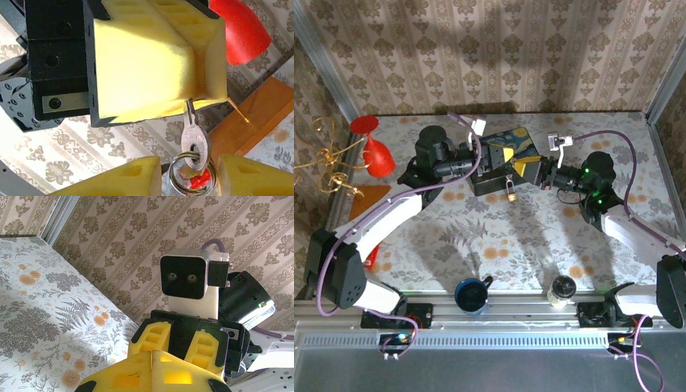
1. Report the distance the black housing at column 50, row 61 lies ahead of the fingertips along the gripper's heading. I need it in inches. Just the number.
2.6
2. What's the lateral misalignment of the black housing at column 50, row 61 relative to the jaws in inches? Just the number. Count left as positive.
+2.7
